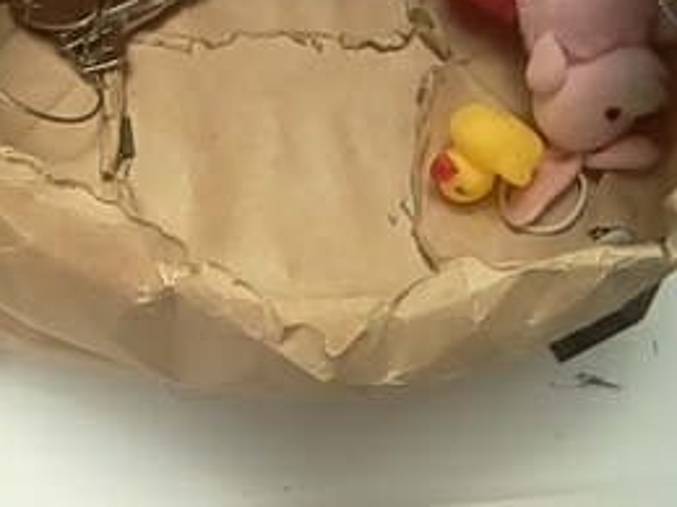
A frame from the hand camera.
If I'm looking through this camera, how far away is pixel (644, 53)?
283 mm
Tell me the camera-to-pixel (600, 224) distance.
305 mm
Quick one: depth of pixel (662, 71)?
284 mm
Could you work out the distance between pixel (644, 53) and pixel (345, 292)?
112 mm
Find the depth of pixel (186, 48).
303 mm
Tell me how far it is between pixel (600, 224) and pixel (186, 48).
149 mm
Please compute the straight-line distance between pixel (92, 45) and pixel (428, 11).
115 mm
